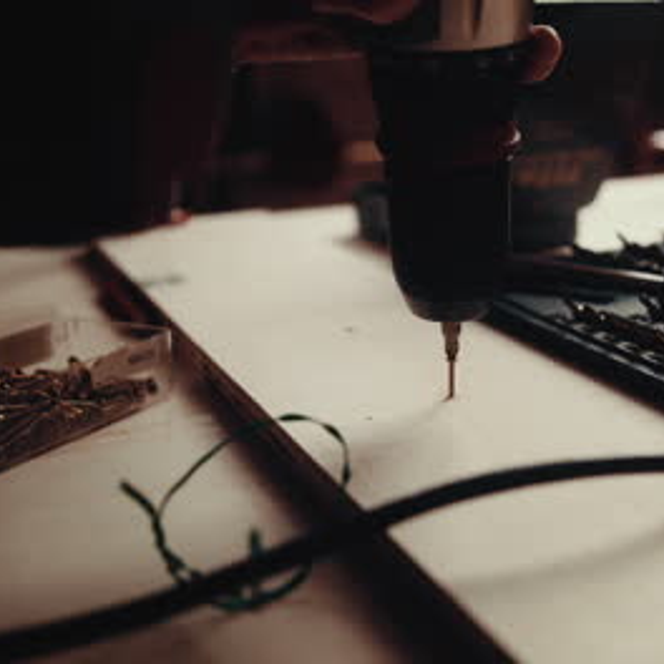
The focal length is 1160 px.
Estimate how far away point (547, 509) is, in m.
0.443
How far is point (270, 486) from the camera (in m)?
0.502
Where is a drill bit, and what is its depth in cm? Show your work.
Pixel: (451, 355)
Opposite edges: (451, 323), (451, 398)
Apparent span = 398 - 323 = 75 px
Actual span ~ 3.3 cm
Distance from the camera = focal length * actual span / apparent span = 1160 * 3.3 / 75 = 51.0 cm
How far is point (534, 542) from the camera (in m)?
0.423
